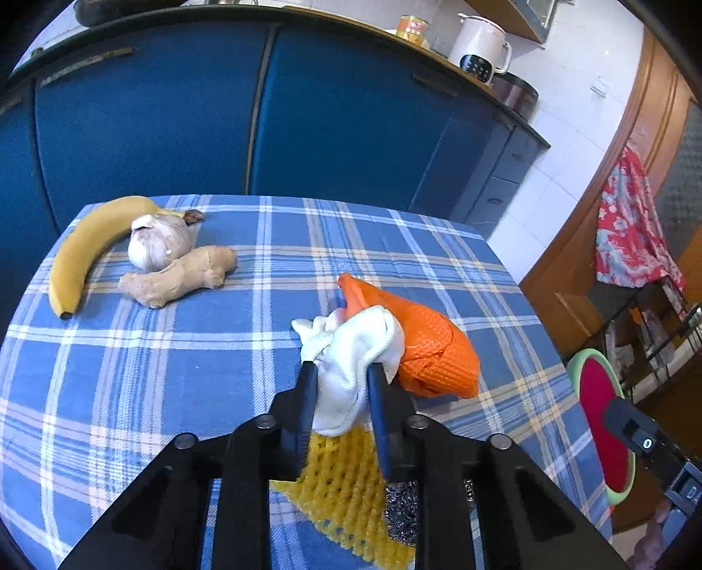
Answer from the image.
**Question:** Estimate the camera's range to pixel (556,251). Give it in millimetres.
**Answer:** Around 978 millimetres.

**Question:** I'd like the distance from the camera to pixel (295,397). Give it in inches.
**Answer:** Around 3.6 inches.

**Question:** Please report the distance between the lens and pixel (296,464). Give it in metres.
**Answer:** Around 0.065 metres.

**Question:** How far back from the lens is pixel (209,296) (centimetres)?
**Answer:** Around 17.4 centimetres.

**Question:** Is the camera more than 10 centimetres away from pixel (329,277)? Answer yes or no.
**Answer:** Yes.

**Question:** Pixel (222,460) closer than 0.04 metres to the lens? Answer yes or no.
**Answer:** No.

